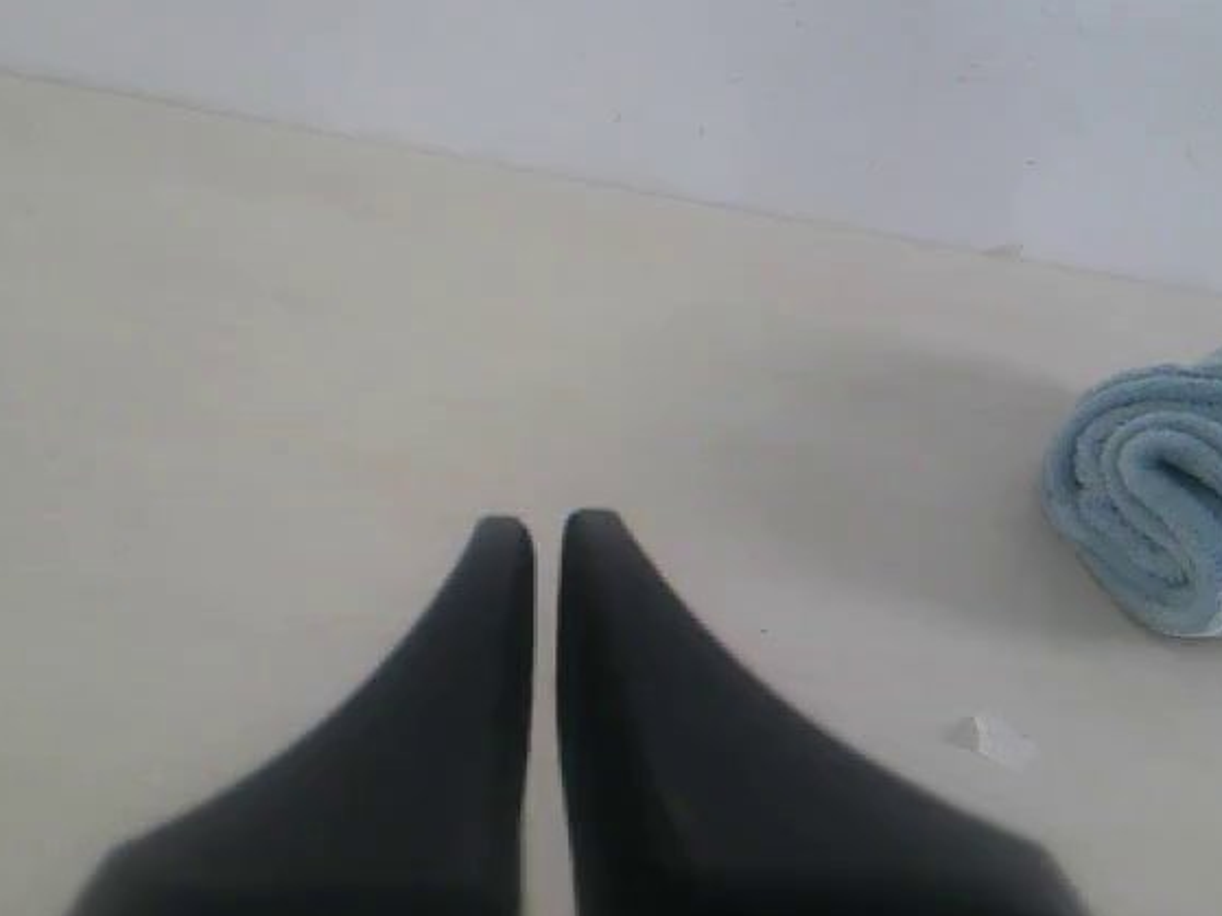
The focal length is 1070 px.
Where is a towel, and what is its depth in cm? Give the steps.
Position in the image: (1161, 499)
Edges: (1145, 368), (1145, 628)
Span in the image = 628 - 368 = 260 px
Actual span: about 9.6 cm
Depth = focal length * actual span / span in the image = 1070 * 9.6 / 260 = 39.5 cm
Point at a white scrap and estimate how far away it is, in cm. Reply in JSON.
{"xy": [995, 737], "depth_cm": 35.1}
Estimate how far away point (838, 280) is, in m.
0.604
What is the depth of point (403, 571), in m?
0.361
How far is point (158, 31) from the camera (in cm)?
61.5
